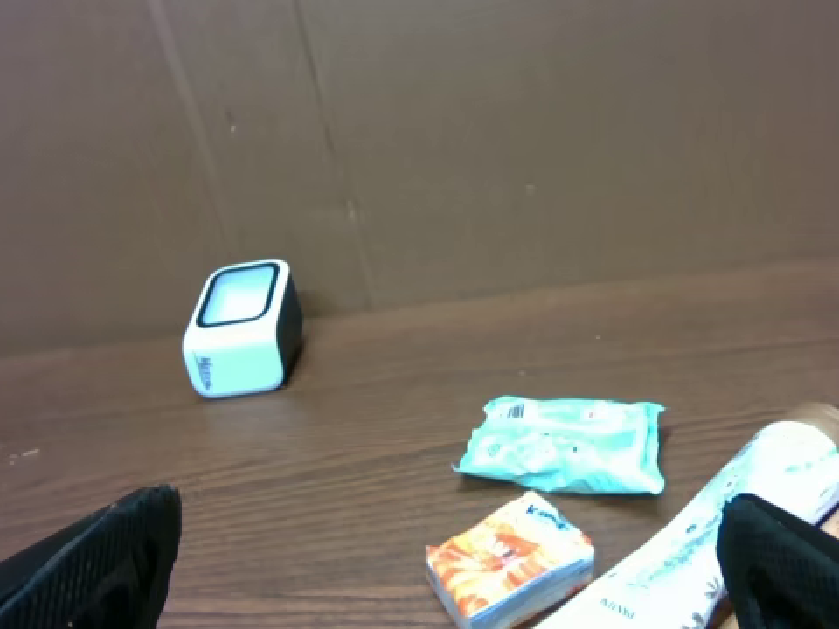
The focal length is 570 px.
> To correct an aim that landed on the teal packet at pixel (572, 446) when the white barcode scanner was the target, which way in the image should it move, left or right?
left
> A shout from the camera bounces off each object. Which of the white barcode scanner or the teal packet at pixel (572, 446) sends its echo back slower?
the white barcode scanner
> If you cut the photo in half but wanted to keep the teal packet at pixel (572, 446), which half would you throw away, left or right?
left
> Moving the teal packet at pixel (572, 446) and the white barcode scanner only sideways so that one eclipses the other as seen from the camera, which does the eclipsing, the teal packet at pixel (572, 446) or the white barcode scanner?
the teal packet
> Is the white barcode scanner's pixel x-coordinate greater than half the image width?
no
